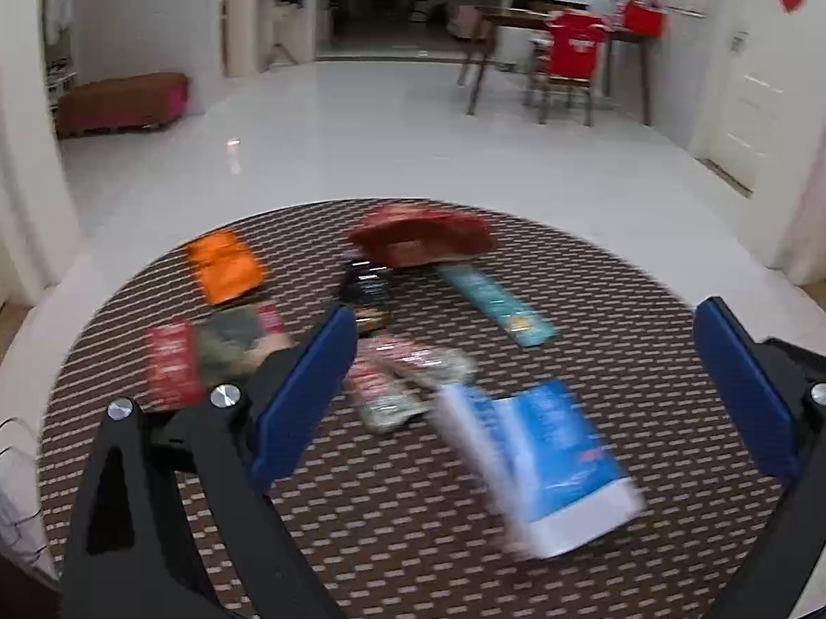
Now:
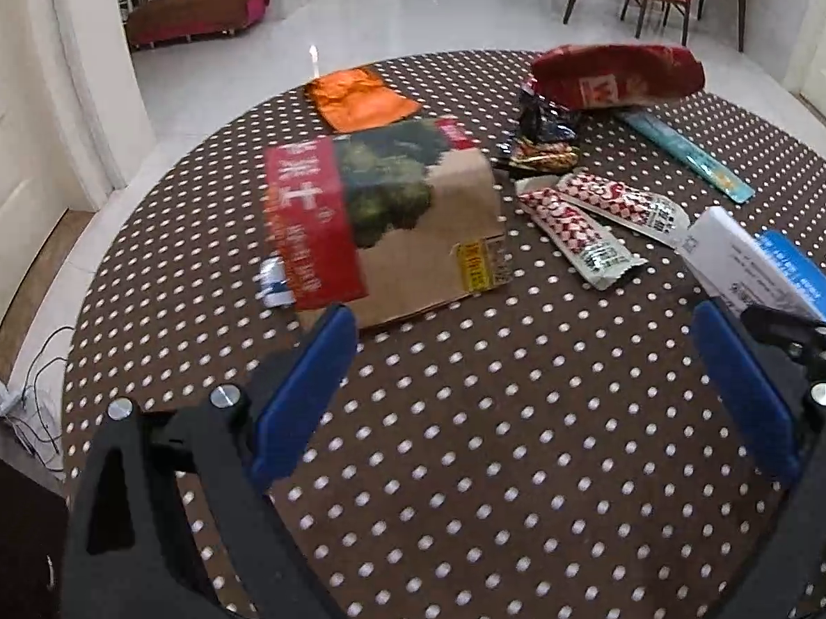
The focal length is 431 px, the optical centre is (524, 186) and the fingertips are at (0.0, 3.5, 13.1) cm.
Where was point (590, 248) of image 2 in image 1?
[380, 400]
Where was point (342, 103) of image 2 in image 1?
[213, 267]
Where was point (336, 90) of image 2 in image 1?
[209, 255]
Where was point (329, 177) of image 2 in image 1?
[187, 357]
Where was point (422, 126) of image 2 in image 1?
[246, 315]
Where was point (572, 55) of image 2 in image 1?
[378, 228]
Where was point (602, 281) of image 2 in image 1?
[384, 427]
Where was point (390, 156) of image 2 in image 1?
[225, 341]
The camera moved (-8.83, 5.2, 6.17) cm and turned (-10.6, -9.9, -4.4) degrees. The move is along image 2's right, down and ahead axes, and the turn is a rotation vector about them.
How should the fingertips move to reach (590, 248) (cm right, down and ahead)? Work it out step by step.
In image 1: (380, 400)
Lens distortion: too large to triangulate
Estimated depth ≈ 20.1 cm
Right of the camera = (x - centre x) * depth / focal length = (590 - 524) * 20.1 / 431 = 3.1 cm
Down from the camera = (y - centre y) * depth / focal length = (248 - 186) * 20.1 / 431 = 2.9 cm
From the fingertips = (right, down, depth) - fingertips = (3.1, 2.9, 20.1) - (0.0, 3.5, 13.1) = (3.1, -0.6, 7.0) cm
Would the fingertips close on that exact spot? no
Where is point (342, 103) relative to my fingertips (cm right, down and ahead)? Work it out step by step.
In image 1: (213, 267)
Lens distortion: too large to triangulate
Estimated depth ≈ 28.9 cm
Right of the camera ≈ -13.3 cm
Down from the camera ≈ -6.0 cm
From the fingertips = (right, down, depth) - fingertips = (-13.3, -6.0, 28.9) - (0.0, 3.5, 13.1) = (-13.3, -9.5, 15.8) cm
Would the fingertips close on that exact spot? no
